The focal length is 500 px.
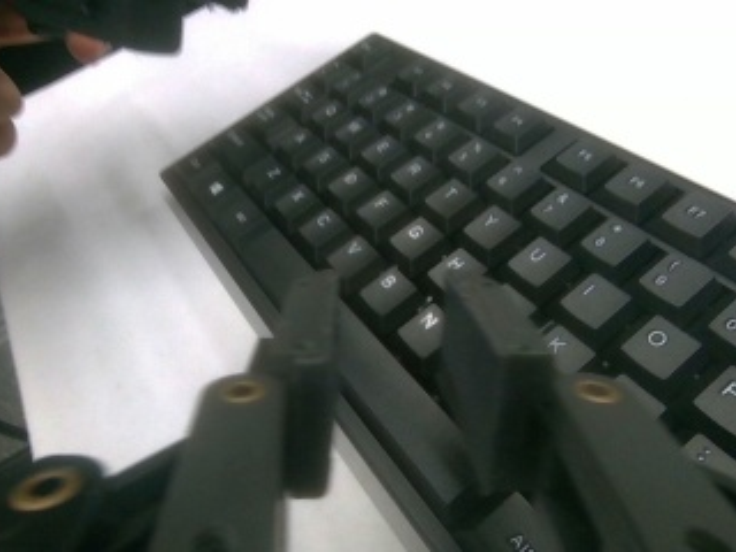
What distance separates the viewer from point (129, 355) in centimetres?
18.4

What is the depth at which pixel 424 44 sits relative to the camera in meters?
0.268

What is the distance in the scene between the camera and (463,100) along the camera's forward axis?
0.199 m

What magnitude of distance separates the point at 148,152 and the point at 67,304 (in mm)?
95

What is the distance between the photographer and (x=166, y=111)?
0.280 m

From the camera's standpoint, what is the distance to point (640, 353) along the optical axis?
0.125 meters

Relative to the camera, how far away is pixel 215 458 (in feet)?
0.183

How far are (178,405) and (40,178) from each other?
0.600 feet

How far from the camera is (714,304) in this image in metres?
0.129

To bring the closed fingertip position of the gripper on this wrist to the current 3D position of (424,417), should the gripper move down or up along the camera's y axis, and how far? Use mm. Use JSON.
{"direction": "down", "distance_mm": 30}

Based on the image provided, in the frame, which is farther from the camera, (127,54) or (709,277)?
(127,54)

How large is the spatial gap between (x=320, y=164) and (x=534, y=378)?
0.140 meters

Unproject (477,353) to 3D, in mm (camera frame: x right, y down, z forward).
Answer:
(17, 12, 81)

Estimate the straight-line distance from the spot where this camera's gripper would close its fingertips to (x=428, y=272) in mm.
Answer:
43

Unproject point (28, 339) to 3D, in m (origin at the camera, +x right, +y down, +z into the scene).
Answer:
(-0.139, 0.026, 0.198)

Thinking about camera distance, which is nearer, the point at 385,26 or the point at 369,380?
the point at 369,380

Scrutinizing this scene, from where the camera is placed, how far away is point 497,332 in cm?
7.8

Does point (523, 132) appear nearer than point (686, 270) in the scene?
No

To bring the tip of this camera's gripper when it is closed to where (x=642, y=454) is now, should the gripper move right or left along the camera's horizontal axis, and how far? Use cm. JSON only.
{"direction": "right", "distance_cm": 2.7}

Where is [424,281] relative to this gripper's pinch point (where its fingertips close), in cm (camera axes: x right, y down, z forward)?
(1.3, -0.5, 4.2)

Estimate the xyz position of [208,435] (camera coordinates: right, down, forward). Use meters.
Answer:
(-0.019, 0.019, 0.060)

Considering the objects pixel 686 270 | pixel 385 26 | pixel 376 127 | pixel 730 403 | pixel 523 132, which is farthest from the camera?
pixel 385 26

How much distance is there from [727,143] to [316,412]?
193mm

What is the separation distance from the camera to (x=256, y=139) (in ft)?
0.715

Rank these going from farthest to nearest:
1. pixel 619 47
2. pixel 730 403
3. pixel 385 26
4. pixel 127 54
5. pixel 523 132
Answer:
pixel 127 54, pixel 385 26, pixel 619 47, pixel 523 132, pixel 730 403

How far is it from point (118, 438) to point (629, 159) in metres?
0.191

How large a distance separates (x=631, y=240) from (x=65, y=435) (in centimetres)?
19.2
